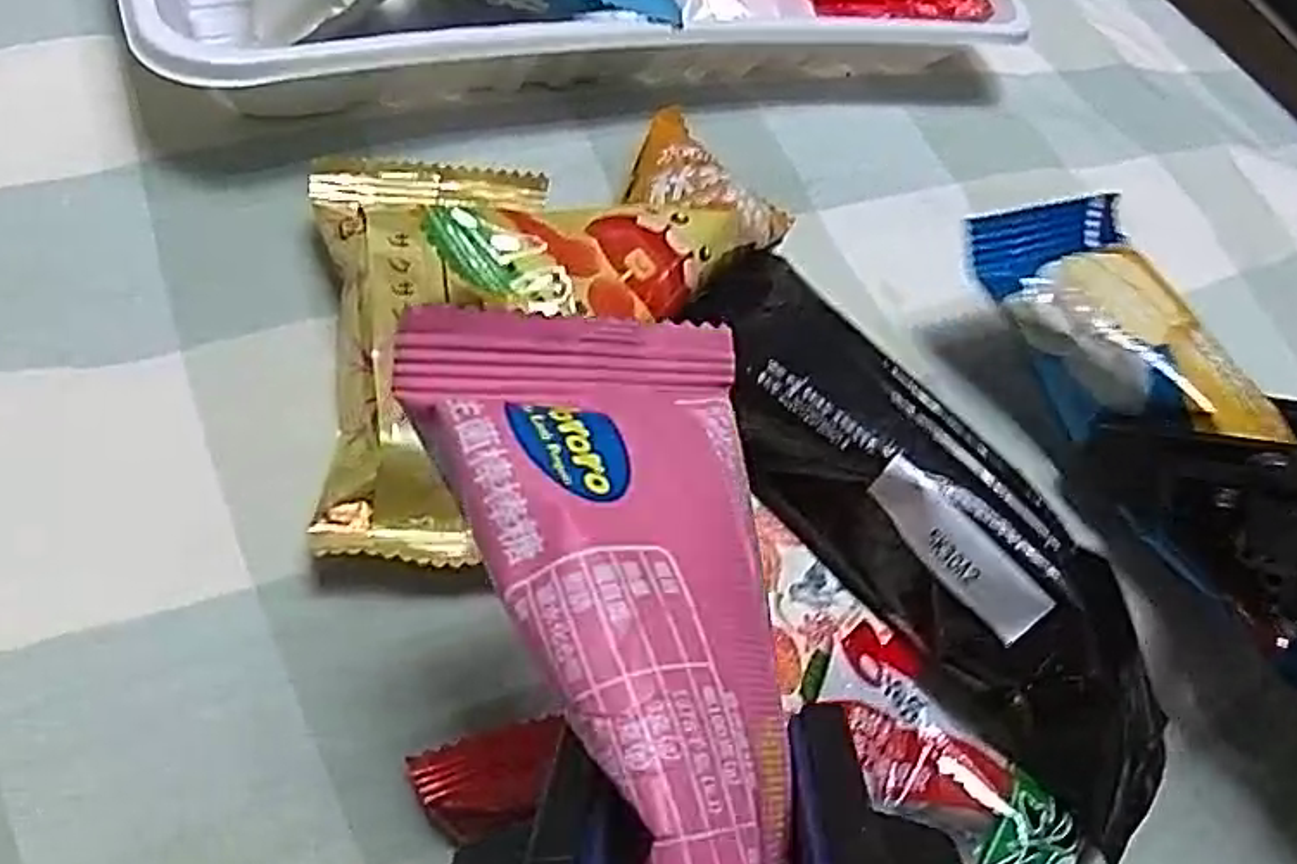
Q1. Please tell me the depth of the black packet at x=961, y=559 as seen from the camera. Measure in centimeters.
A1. Looks like 20.0cm.

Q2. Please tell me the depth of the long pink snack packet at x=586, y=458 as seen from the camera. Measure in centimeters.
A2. Looks like 11.4cm.

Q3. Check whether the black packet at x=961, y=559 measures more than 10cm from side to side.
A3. No

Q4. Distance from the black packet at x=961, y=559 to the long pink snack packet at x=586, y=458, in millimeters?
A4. About 107mm, straight-line.

